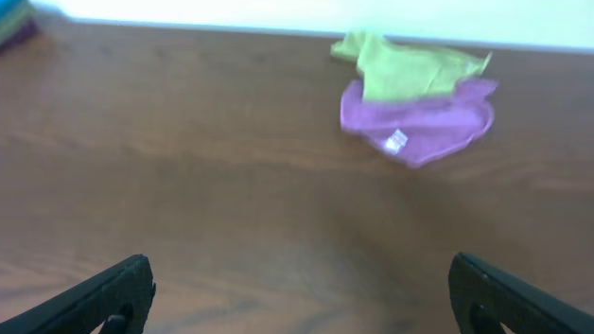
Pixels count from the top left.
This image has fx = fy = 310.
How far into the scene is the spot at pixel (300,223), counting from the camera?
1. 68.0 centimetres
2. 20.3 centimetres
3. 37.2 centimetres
3
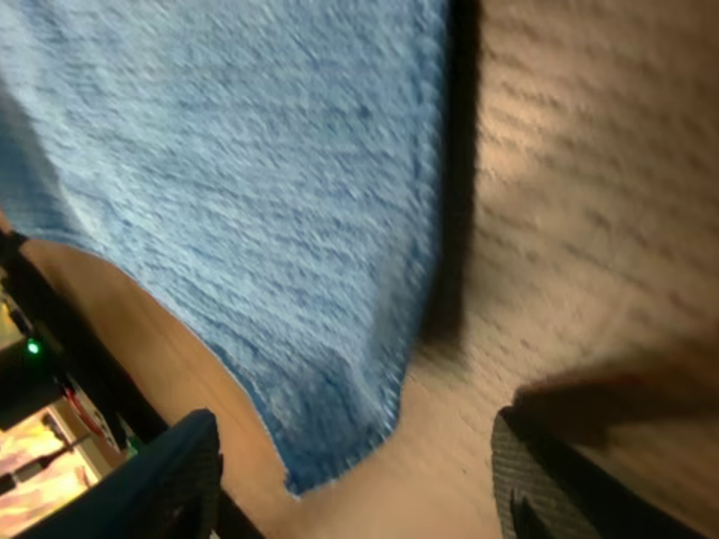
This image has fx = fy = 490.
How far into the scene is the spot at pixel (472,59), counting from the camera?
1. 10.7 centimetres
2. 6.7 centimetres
2
